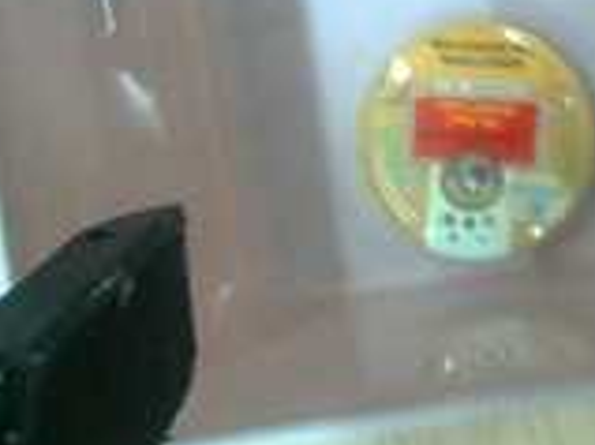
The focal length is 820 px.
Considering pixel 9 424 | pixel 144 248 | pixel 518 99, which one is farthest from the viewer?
pixel 518 99

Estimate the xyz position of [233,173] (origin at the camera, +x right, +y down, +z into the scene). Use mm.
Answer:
(-19, -16, 272)

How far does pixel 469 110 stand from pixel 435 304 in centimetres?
6.6

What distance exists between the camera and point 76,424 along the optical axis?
7.6 centimetres

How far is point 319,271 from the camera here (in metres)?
0.270

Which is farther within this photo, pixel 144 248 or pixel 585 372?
pixel 585 372

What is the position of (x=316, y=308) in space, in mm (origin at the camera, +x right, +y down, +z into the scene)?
(7, 28, 271)

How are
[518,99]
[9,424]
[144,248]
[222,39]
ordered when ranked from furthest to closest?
[222,39], [518,99], [144,248], [9,424]

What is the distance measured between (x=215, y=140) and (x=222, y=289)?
4.9 cm

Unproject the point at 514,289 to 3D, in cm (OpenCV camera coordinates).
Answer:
(7.1, 2.2, 25.7)

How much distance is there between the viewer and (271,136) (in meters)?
0.268

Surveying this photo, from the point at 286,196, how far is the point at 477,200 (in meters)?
0.064

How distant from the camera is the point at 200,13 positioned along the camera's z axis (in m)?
0.269

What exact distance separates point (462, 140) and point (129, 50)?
0.112 m

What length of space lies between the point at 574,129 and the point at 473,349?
0.259 feet

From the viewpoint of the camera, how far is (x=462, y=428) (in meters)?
0.265

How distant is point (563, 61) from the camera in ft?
0.810

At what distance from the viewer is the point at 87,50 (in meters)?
0.270

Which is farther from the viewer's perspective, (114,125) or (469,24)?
(114,125)

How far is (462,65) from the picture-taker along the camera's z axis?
237 millimetres

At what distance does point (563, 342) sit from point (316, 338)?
8.1 cm

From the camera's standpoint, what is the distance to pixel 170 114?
0.898 feet

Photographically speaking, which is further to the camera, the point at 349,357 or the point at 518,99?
the point at 349,357
